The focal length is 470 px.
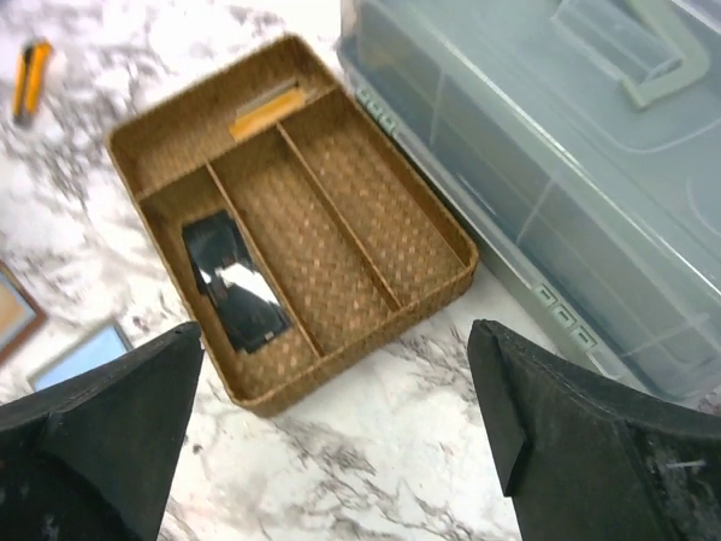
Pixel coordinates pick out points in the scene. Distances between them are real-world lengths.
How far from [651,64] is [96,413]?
351 mm

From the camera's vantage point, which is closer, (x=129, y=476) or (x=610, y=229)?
(x=129, y=476)

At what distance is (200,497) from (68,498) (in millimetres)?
401

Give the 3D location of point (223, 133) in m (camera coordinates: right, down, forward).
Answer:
(-0.167, -0.167, 0.573)

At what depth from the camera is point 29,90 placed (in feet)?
2.03

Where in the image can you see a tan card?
(267, 111)

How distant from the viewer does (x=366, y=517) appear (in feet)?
1.35

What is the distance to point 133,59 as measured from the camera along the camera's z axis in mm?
637

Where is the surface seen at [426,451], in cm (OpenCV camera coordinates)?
(6.0, 16.4, 42.7)

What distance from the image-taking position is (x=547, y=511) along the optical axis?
3.85 inches

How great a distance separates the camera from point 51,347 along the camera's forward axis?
49.8 centimetres

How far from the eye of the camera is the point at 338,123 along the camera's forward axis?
1.807 ft

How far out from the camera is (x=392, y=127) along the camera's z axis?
418 mm

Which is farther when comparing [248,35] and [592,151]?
[248,35]

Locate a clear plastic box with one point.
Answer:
(568, 160)

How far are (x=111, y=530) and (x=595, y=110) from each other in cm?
31.4

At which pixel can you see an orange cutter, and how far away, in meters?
(28,76), 0.625 meters

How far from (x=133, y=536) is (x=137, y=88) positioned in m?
0.64

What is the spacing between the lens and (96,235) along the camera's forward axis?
1.780 feet

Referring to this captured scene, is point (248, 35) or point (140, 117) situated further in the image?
point (248, 35)
